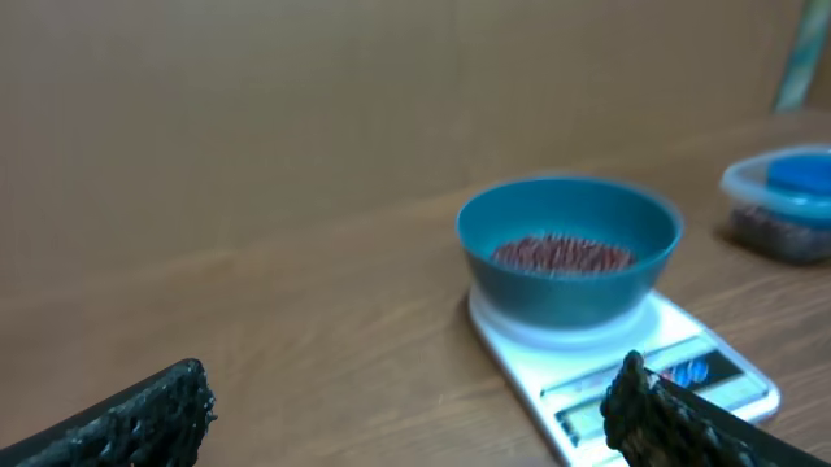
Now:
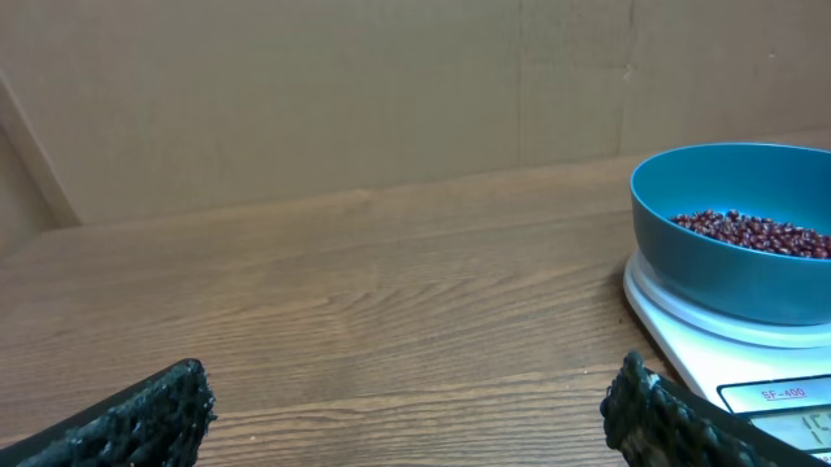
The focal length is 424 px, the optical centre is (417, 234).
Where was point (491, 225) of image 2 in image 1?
[353, 268]
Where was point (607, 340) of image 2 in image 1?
[458, 366]
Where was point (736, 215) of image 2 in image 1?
[550, 237]
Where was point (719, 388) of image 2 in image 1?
[543, 392]
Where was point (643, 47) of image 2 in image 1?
[471, 93]
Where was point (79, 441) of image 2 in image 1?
on the gripper
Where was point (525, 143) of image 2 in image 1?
[380, 184]
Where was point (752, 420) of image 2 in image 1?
[568, 416]
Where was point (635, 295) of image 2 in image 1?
[478, 319]
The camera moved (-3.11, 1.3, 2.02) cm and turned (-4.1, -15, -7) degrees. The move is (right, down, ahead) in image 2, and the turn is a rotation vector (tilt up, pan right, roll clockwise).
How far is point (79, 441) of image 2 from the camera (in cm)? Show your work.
Same point in image 1: it moves with the camera, so can't triangulate
Estimated depth ≈ 6.2 cm
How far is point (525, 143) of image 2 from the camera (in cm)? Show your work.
Same point in image 1: (380, 184)
Lens distortion: small
With the camera's turn undone = (380, 184) rotated by (4.1, 15, 7) degrees = (500, 155)
Disparity in x = 500 - 525 = -25 px
Pixels from centre = 500 - 417 = 83 px
Depth = (focal length × move right - pixels from centre × move ahead) / disparity = (424 × (-3.11) - 83 × 2.02) / (-25) = (-1318.64 - 167.66) / (-25) = -1486.3 / (-25) = 59.5 cm
